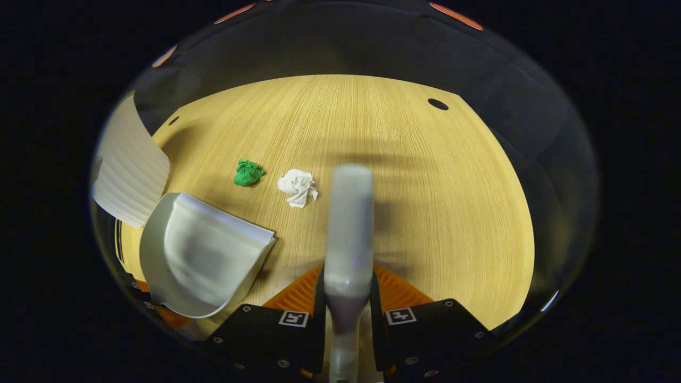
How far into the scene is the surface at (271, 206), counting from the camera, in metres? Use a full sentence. The range from the camera to the surface at (271, 206) is 0.171 m.
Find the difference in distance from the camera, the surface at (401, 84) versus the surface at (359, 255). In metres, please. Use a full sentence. The surface at (401, 84) is farther from the camera than the surface at (359, 255) by 0.214 m.
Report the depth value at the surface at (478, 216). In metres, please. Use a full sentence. Seen from the camera, the surface at (478, 216) lies at a depth of 0.166 m.
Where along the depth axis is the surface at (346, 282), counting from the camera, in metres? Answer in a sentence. The camera's distance to the surface at (346, 282) comes out to 0.102 m.
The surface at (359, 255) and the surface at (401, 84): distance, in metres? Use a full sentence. The distance separating the surface at (359, 255) and the surface at (401, 84) is roughly 0.442 m.
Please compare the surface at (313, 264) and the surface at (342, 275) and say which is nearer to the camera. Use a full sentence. Between the surface at (313, 264) and the surface at (342, 275), the one that comes first in depth is the surface at (342, 275).
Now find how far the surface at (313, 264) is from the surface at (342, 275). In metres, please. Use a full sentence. The actual distance between the surface at (342, 275) and the surface at (313, 264) is close to 0.054 m.
